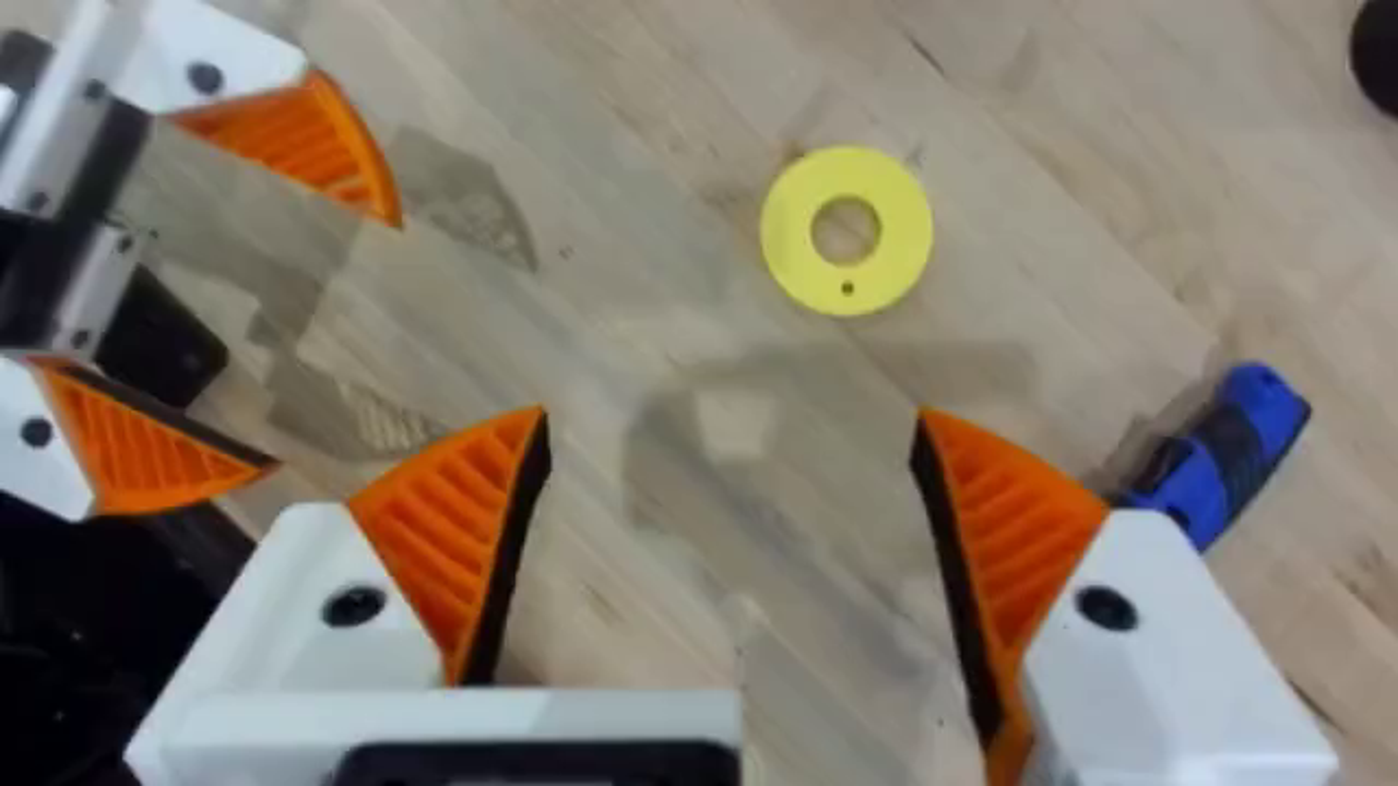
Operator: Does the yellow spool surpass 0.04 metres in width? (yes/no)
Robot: yes
